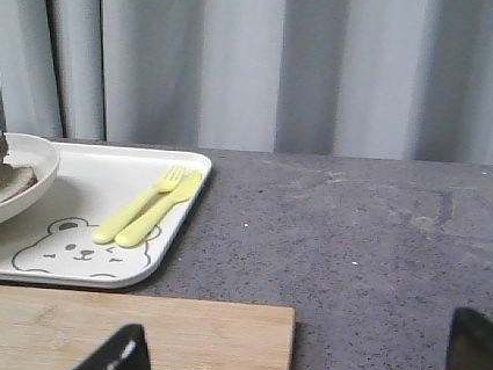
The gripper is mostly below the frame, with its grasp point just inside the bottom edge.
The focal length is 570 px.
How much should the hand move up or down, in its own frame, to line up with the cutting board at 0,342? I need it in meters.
Down by 0.147 metres.

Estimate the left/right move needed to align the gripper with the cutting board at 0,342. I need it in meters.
Left by 0.195 metres.

